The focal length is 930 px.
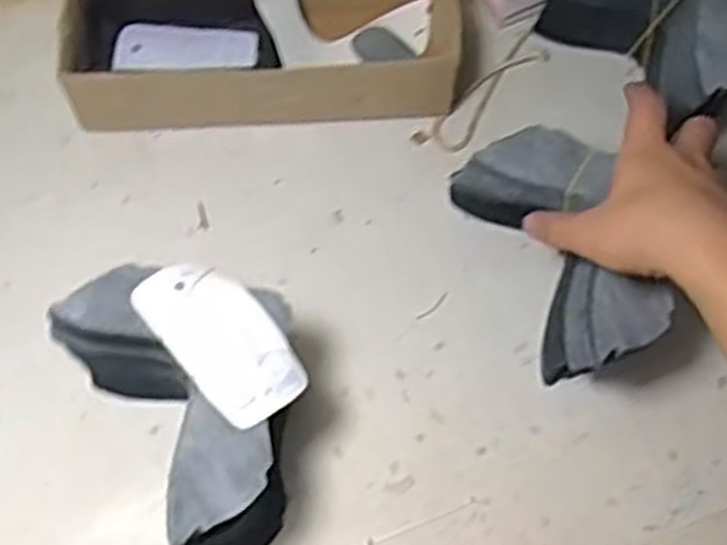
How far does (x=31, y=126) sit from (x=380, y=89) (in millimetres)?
260

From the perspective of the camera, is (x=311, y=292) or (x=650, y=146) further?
(x=311, y=292)

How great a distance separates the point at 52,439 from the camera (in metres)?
0.577

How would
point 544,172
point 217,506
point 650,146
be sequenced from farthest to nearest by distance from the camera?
point 544,172
point 650,146
point 217,506

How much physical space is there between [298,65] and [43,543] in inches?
14.31

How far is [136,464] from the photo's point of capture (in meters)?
0.572

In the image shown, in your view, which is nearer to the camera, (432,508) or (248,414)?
(248,414)

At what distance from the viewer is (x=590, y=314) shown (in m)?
0.525

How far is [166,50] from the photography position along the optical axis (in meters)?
0.705

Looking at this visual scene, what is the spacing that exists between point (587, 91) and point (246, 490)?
0.410m

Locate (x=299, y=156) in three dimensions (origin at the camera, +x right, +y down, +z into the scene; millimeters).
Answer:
(-46, -84, 671)

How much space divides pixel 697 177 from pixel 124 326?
1.042 feet

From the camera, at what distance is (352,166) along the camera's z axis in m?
0.673

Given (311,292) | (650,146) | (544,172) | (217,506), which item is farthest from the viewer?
(311,292)

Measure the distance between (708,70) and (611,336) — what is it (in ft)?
0.691

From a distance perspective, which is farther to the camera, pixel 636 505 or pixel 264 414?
pixel 636 505

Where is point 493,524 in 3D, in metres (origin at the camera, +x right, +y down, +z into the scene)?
(0.078, 0.152, 0.560)

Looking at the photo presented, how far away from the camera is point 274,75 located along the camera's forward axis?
666 millimetres

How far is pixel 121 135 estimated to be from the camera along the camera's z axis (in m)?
0.672

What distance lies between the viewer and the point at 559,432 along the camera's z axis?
1.931 ft

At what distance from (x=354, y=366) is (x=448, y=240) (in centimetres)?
11.6

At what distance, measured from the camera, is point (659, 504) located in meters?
0.566

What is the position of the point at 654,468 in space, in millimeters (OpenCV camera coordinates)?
(181, 122, 578)
